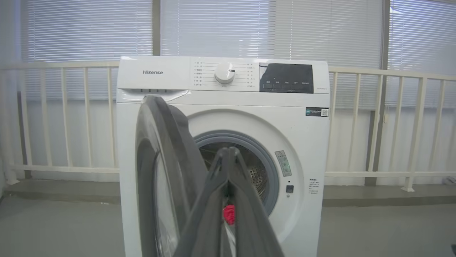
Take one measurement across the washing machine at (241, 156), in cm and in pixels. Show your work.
Physical size ~ 56.1 cm
Opposite edges: (118, 156), (326, 156)
Size in pixels = 326 - 118 = 208 px
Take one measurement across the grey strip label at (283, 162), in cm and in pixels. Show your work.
Physical size ~ 7.8 cm
Opposite edges: (279, 151), (288, 176)
Size in pixels = sqrt((288 - 279)**2 + (176 - 151)**2) = 27 px
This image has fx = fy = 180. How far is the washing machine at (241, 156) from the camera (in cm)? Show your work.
Depth = focal length * physical size / size in pixels = 180 * 56.1 / 208 = 48.5 cm
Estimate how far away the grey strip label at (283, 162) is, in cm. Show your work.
Depth = focal length * physical size / size in pixels = 180 * 7.8 / 27 = 52.0 cm
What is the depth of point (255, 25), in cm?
113.9
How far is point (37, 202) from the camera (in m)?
1.087
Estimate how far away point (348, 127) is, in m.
1.219
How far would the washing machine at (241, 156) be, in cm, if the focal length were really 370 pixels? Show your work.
Depth = focal length * physical size / size in pixels = 370 * 56.1 / 208 = 99.8 cm
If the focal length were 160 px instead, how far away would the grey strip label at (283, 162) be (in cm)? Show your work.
Depth = focal length * physical size / size in pixels = 160 * 7.8 / 27 = 46.2 cm
